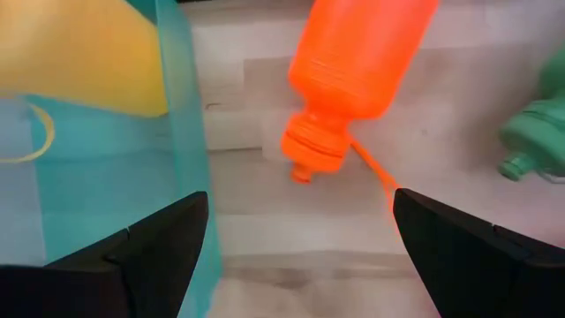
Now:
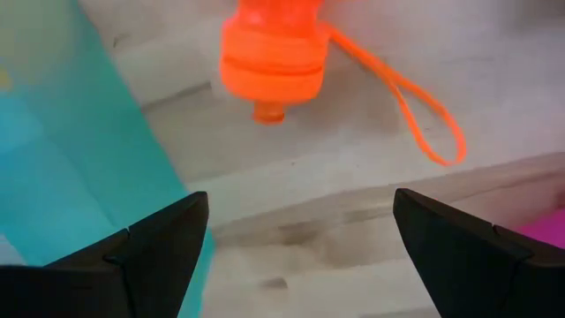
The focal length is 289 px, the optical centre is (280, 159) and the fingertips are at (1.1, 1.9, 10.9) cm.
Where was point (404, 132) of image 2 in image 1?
[385, 214]
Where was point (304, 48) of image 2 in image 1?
[336, 141]
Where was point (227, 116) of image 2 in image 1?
[266, 172]
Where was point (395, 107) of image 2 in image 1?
[382, 196]
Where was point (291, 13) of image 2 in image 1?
[334, 120]
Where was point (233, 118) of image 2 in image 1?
[270, 175]
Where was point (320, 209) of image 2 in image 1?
[315, 261]
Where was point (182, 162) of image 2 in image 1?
[221, 196]
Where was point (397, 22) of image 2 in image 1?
[394, 144]
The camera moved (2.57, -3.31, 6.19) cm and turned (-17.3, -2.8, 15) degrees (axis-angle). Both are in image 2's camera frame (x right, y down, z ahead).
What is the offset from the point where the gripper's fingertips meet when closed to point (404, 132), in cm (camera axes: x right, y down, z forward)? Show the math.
Same point in image 1: (385, 214)
Lens distortion: small
Without the rotation = (385, 214) rotated by (17.3, 2.8, -15) degrees = (401, 95)
Disparity in y = 95 − 132 = -37 px
Pixels from centre = 95 − 159 = -64 px
Depth = (focal length × move down − pixels from centre × move ahead) ÷ disparity = (289 × (-3.31) − (-64) × 6.19) ÷ (-37) = (-956.59 − (-396.16)) ÷ (-37) = -560.43 ÷ (-37) = 15.1 cm
Right of the camera = (x − centre x) × depth ÷ focal length = (404 − 280) × 15.1 ÷ 289 = 6.5 cm
Down from the camera = (y − centre y) × depth ÷ focal length = (132 − 159) × 15.1 ÷ 289 = -1.4 cm
From the fingertips = (right, down, depth) − fingertips = (6.5, -1.4, 15.1) − (1.1, 1.9, 10.9) = (5.4, -3.3, 4.2) cm
Between the fingers? no
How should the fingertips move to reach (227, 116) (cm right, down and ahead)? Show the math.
Same point in image 1: (266, 172)
Lens distortion: small
Without the rotation = (266, 172) rotated by (17.3, 2.8, -15) degrees = (272, 86)
Disparity in x = 272 − 227 = 45 px
Pixels from centre = 272 − 280 = -8 px
Depth = (focal length × move right − pixels from centre × move ahead) ÷ disparity = (289 × 2.57 − (-8) × 6.19) ÷ 45 = (742.73 − (-49.52)) ÷ 45 = 792.25 ÷ 45 = 17.6 cm
Right of the camera = (x − centre x) × depth ÷ focal length = (227 − 280) × 17.6 ÷ 289 = -3.2 cm
Down from the camera = (y − centre y) × depth ÷ focal length = (116 − 159) × 17.6 ÷ 289 = -2.6 cm
From the fingertips = (right, down, depth) − fingertips = (-3.2, -2.6, 17.6) − (1.1, 1.9, 10.9) = (-4.3, -4.5, 6.7) cm
Between the fingers? no
